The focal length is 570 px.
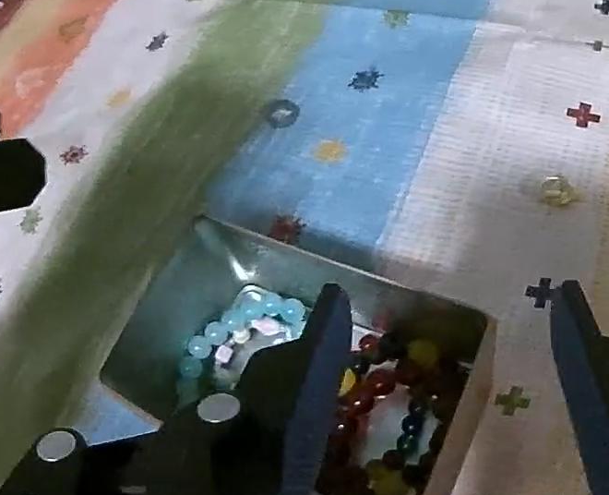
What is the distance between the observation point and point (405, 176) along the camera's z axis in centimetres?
31.3

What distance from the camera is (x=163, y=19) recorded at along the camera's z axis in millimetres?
448

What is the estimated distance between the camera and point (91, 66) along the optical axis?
1.466 feet

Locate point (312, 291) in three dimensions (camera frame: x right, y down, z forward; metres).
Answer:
(0.003, 0.020, 0.263)

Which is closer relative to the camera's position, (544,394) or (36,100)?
(544,394)

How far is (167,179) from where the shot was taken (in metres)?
0.357

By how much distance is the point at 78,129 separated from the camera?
1.339ft

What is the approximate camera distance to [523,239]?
10.76 inches

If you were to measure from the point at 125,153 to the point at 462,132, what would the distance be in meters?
0.227

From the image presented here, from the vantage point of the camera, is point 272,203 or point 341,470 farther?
point 272,203

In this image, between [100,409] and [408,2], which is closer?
[100,409]

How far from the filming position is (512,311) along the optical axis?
0.260 m

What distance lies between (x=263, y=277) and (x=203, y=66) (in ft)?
0.653

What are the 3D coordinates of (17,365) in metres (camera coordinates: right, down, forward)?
(-0.181, 0.076, 0.315)

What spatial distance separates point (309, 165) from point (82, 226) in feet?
0.513

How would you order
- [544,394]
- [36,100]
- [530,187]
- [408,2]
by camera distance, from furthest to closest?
[36,100] > [408,2] > [530,187] > [544,394]

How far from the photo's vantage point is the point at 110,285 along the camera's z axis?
12.80 inches

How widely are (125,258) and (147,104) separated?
0.414 ft

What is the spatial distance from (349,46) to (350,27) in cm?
2.2

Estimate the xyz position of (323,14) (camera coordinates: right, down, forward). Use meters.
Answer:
(0.009, -0.173, 0.402)

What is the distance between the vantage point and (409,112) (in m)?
0.334

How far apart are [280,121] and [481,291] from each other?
0.559ft

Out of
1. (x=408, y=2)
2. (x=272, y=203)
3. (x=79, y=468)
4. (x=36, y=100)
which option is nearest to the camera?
(x=79, y=468)
